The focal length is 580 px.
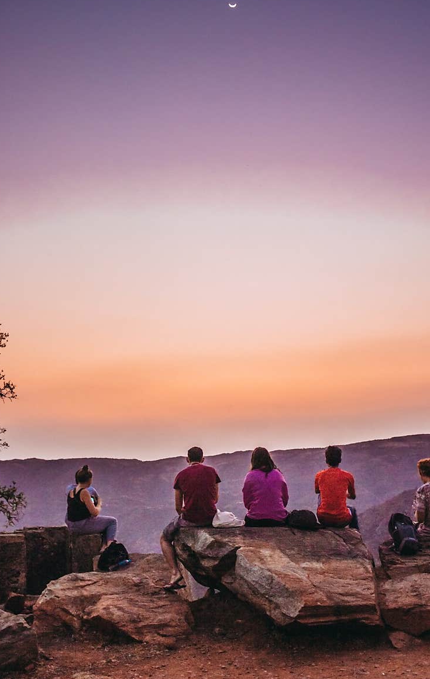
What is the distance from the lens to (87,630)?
7300 millimetres

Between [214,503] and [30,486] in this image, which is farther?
[30,486]

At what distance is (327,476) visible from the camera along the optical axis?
28.5 feet

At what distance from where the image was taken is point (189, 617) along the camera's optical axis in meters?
7.58

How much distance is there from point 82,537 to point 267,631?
4.39 meters

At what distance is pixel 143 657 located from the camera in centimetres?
659

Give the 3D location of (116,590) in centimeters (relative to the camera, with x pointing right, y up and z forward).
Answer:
(-138, -353, 811)

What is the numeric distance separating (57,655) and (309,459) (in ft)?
167

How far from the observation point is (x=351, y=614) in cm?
645

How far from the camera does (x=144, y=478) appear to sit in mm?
64457

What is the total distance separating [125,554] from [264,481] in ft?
10.2

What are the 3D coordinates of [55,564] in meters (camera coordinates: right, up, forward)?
(-2.92, -4.13, 10.61)

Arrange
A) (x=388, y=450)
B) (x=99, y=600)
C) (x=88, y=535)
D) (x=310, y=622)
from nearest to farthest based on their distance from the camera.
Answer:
(x=310, y=622) < (x=99, y=600) < (x=88, y=535) < (x=388, y=450)

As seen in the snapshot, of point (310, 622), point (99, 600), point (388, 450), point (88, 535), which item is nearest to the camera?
point (310, 622)

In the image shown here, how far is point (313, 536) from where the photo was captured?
8.13 metres

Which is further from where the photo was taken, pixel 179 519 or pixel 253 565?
pixel 179 519

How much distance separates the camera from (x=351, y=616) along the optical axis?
6434 mm

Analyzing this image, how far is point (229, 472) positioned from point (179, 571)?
150ft

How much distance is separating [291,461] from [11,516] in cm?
4825

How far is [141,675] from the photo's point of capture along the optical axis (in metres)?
6.02

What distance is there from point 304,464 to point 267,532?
49.5 metres

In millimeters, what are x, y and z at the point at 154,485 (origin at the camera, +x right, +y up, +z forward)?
(-6570, -15922, 62729)

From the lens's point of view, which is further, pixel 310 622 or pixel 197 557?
pixel 197 557
